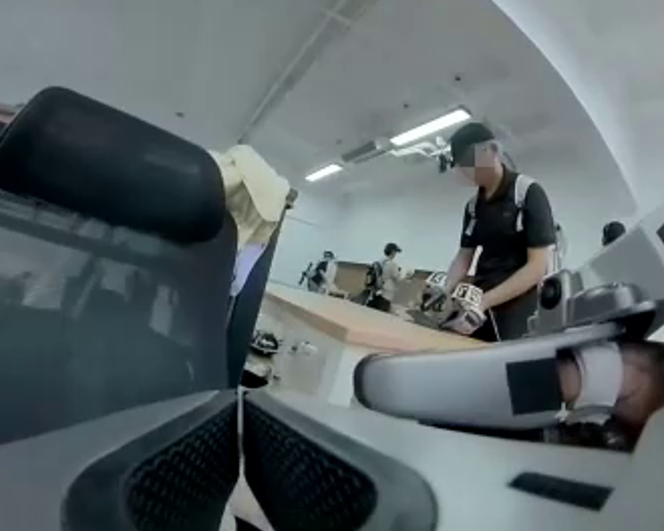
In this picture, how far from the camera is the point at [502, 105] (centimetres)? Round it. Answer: ~345 cm
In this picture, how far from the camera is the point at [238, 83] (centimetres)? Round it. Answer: ~384 cm
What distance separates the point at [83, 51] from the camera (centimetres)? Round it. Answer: ~280 cm
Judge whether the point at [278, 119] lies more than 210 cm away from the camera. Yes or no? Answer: Yes
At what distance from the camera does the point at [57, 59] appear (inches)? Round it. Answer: ~111 in
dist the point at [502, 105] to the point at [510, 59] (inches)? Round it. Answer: ~31 in
